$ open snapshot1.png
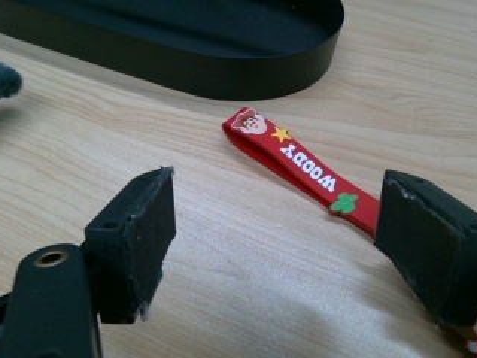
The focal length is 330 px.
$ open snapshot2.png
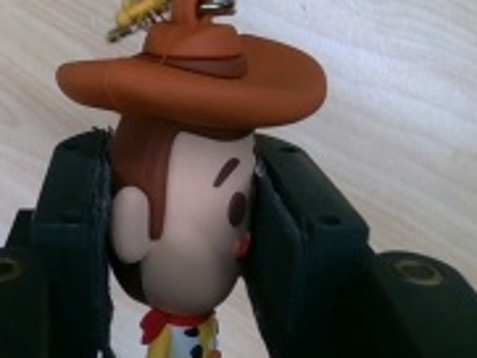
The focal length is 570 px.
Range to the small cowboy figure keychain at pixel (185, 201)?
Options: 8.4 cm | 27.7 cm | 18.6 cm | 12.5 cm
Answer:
8.4 cm
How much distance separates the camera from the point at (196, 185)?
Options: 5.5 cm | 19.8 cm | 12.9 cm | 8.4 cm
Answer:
8.4 cm
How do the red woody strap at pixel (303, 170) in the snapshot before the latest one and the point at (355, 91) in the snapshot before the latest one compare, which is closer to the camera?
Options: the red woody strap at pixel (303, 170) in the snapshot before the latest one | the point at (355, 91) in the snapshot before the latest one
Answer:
the red woody strap at pixel (303, 170) in the snapshot before the latest one
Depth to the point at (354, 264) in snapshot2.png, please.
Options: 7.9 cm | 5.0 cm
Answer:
7.9 cm
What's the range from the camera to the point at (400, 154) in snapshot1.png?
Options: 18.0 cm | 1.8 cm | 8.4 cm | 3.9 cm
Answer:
18.0 cm
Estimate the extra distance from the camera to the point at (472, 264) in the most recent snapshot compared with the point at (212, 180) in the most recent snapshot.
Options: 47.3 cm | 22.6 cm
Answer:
22.6 cm
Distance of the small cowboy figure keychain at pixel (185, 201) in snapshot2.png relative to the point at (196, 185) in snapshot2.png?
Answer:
0.3 cm.
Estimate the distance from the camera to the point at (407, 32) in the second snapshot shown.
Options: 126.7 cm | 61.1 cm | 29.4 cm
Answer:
29.4 cm
